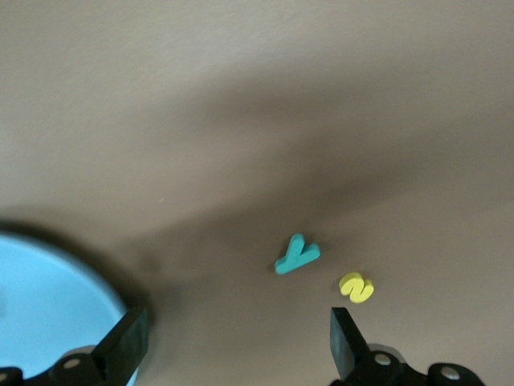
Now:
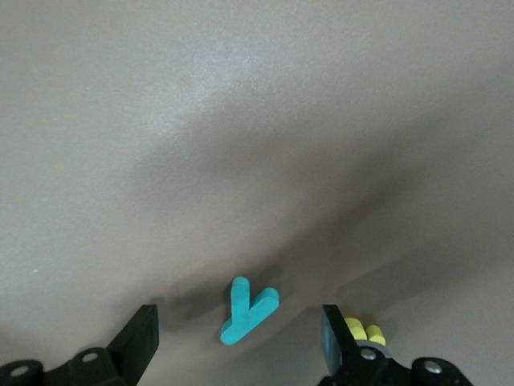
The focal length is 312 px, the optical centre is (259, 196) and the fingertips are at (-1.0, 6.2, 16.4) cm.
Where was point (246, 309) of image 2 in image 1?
[298, 254]
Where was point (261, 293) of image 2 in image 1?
[309, 246]
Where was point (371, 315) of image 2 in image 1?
[369, 272]
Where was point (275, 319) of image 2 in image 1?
[312, 264]
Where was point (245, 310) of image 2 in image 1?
[297, 254]
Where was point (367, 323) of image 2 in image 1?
[365, 277]
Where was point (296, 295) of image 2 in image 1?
[331, 251]
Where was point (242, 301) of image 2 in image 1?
[296, 249]
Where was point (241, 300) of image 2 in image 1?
[296, 248]
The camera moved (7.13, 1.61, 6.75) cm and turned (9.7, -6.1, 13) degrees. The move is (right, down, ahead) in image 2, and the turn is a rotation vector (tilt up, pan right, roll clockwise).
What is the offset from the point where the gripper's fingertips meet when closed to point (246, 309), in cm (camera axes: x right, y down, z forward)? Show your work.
In image 1: (298, 254)
Lens distortion: small
With the camera's turn undone = (298, 254) rotated by (-9.7, 6.1, -13) degrees = (354, 297)
Shift in x = 354 - 246 = 108 px
Pixels from centre = 354 - 259 = 95 px
Depth = (focal length · move right - pixels from centre · move ahead) / shift = (312 · 7.13 - 95 · 6.75) / 108 = (2224.56 - 641.25) / 108 = 1583.31 / 108 = 14.7 cm
Right of the camera = (x - centre x) · depth / focal length = (246 - 259) · 14.7 / 312 = -0.6 cm
Down from the camera = (y - centre y) · depth / focal length = (309 - 196) · 14.7 / 312 = 5.3 cm
Offset = (right, down, depth) - fingertips = (-0.6, 5.3, 14.7) - (-1.0, 6.2, 16.4) = (0.4, -0.9, -1.7) cm
Would the fingertips close on that exact spot? maybe
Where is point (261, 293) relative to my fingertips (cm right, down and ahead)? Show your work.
In image 1: (309, 246)
Lens distortion: small
With the camera's turn undone = (309, 246) rotated by (-9.7, 6.1, -13) degrees = (363, 286)
Shift in x = 363 - 261 = 102 px
Pixels from centre = 363 - 259 = 104 px
Depth = (focal length · move right - pixels from centre · move ahead) / shift = (312 · 7.13 - 104 · 6.75) / 102 = (2224.56 - 702) / 102 = 1522.56 / 102 = 14.9 cm
Right of the camera = (x - centre x) · depth / focal length = (261 - 259) · 14.9 / 312 = 0.1 cm
Down from the camera = (y - centre y) · depth / focal length = (293 - 196) · 14.9 / 312 = 4.6 cm
Offset = (right, down, depth) - fingertips = (0.1, 4.6, 14.9) - (-1.0, 6.2, 16.4) = (1.1, -1.6, -1.5) cm
Would the fingertips close on that exact spot? maybe
